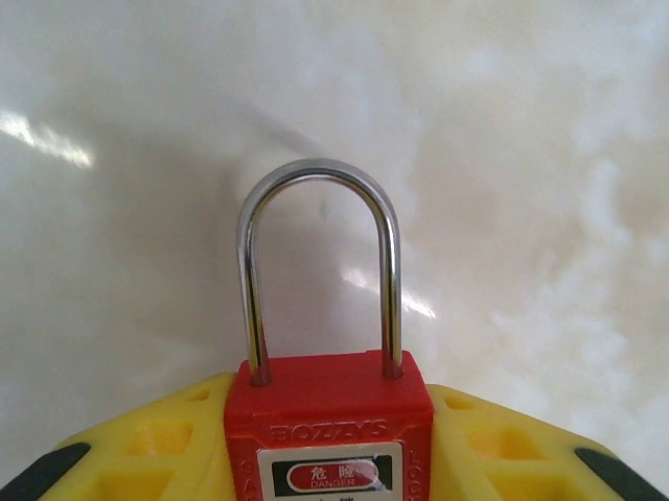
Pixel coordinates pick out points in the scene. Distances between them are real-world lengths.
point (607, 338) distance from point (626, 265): 2.9 cm
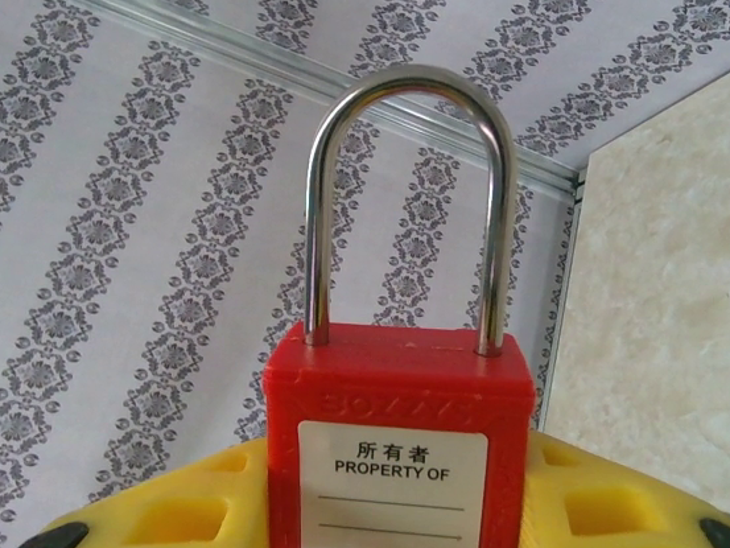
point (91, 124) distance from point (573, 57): 60.0 cm
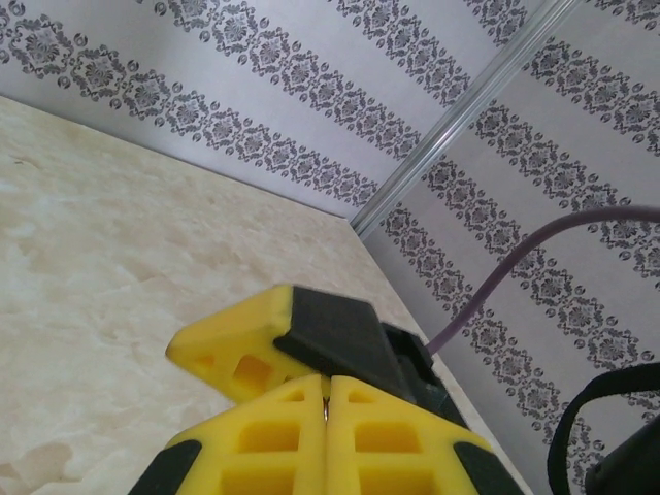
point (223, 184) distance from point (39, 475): 47.4 cm
